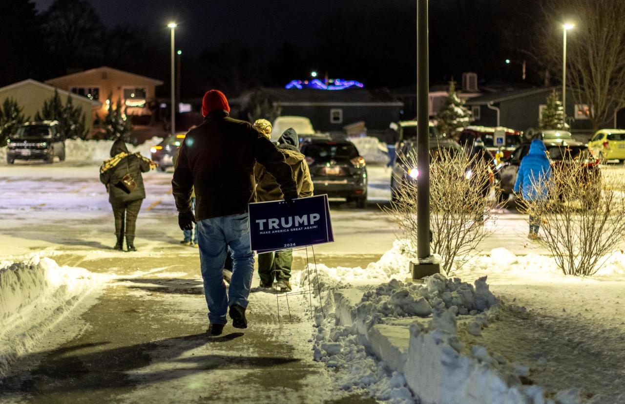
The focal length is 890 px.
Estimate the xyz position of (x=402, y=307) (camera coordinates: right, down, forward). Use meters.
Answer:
(0.72, 0.85, 7.18)

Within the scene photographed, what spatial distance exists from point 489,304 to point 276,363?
6.26 feet

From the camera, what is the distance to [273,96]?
69875 mm

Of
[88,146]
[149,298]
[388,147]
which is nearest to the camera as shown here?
[149,298]

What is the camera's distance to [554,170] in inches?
429

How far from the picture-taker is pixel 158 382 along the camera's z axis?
608cm

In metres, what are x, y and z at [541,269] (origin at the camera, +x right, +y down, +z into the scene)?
(2.78, 0.82, 10.84)

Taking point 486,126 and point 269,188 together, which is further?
point 486,126

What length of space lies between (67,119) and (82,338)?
4369cm

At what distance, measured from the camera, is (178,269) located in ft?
37.1

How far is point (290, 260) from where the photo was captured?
9.75 meters

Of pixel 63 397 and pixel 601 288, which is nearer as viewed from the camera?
pixel 63 397

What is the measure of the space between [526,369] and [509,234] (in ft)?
34.3

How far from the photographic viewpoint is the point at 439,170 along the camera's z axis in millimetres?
10906

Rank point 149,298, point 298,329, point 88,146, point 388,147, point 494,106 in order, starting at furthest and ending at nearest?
point 494,106, point 88,146, point 388,147, point 149,298, point 298,329

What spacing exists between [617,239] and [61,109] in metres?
44.2

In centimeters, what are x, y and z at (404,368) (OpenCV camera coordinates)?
(60, 109, 584)

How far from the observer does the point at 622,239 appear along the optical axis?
425 inches

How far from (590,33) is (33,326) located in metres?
41.1

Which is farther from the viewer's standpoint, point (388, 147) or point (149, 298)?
point (388, 147)

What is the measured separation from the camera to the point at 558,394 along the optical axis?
4.80 m

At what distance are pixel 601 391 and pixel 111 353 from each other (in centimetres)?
366

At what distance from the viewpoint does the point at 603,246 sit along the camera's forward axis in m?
10.3
